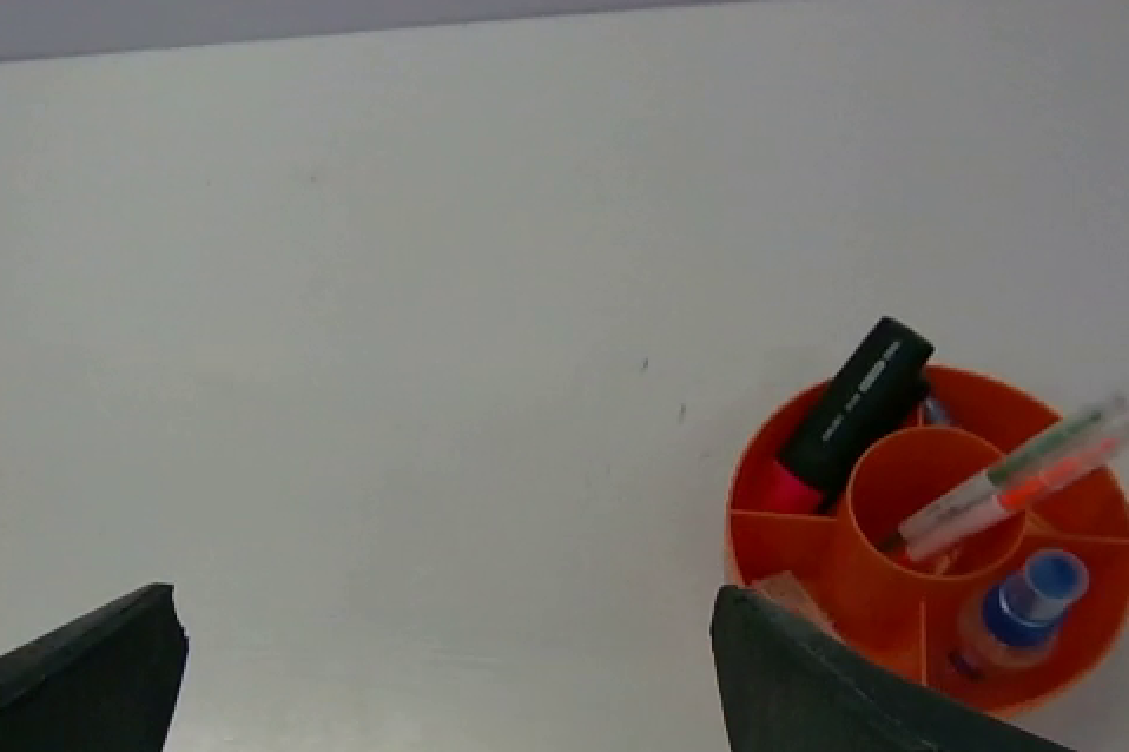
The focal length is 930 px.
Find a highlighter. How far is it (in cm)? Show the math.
Location: (875, 390)
Edges: (779, 511), (918, 336)
Apparent size = √((918 - 779)² + (511 - 336)²) = 223 px
Physical size ≈ 8.8 cm
Depth = focal length · physical size / apparent size = 930 · 8.8 / 223 = 36.7 cm
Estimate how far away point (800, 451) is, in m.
0.383
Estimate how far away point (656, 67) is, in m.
0.613
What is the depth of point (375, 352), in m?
0.559
